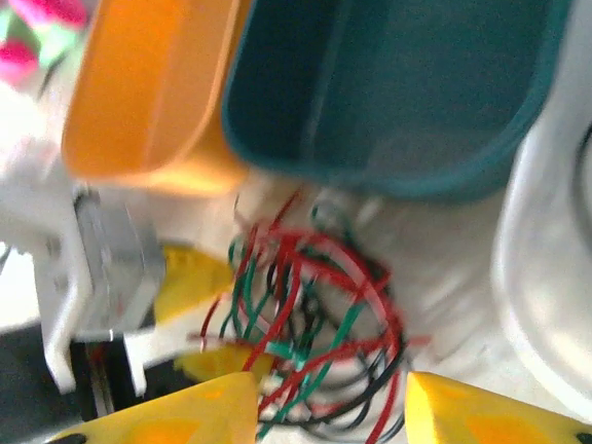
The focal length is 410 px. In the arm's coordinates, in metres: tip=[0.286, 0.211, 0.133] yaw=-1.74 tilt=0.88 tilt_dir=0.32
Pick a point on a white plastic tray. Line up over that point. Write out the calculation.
White plastic tray: pixel (579, 328)
Spot straight below the gripper: (455, 375)
Offset right in the picture ≈ 0.055 m
Offset up in the picture ≈ 0.020 m
Picture right, in the arm's axes = (cos(yaw), sin(yaw)) = (cos(-1.74), sin(-1.74)) = (-0.168, -0.986)
Picture up, in the arm's axes = (-sin(yaw), cos(yaw)) = (0.986, -0.168)
Move = offset right * picture right + offset up * picture up = 0.055 * (-0.168, -0.986) + 0.020 * (0.986, -0.168) = (0.010, -0.058) m
New position = tip + move = (0.286, 0.211) + (0.010, -0.058) = (0.296, 0.153) m
Distance to move = sqrt(0.010^2 + (-0.058)^2) = 0.059 m
Already lined up (within 0.02 m)? 0.059 >= 0.02, so no
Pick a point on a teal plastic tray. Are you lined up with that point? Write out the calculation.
Teal plastic tray: pixel (396, 91)
Spot straight below the gripper: (455, 375)
Offset right in the picture ≈ -0.018 m
Offset up in the picture ≈ 0.162 m
Picture right, in the arm's axes = (cos(yaw), sin(yaw)) = (cos(-1.74), sin(-1.74)) = (-0.168, -0.986)
Picture up, in the arm's axes = (-sin(yaw), cos(yaw)) = (0.986, -0.168)
Move = offset right * picture right + offset up * picture up = -0.018 * (-0.168, -0.986) + 0.162 * (0.986, -0.168) = (0.163, -0.009) m
New position = tip + move = (0.286, 0.211) + (0.163, -0.009) = (0.449, 0.202) m
Distance to move = sqrt(0.163^2 + (-0.009)^2) = 0.163 m
Lined up (within 0.02 m)? 0.163 >= 0.02, so no
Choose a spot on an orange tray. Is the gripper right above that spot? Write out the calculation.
Orange tray: pixel (142, 127)
Spot straight below the gripper: (455, 375)
Offset right in the picture ≈ -0.243 m
Offset up in the picture ≈ 0.203 m
Picture right, in the arm's axes = (cos(yaw), sin(yaw)) = (cos(-1.74), sin(-1.74)) = (-0.168, -0.986)
Picture up, in the arm's axes = (-sin(yaw), cos(yaw)) = (0.986, -0.168)
Move = offset right * picture right + offset up * picture up = -0.243 * (-0.168, -0.986) + 0.203 * (0.986, -0.168) = (0.241, 0.205) m
New position = tip + move = (0.286, 0.211) + (0.241, 0.205) = (0.527, 0.416) m
Distance to move = sqrt(0.241^2 + 0.205^2) = 0.316 m
Lined up (within 0.02 m)? 0.316 >= 0.02, so no
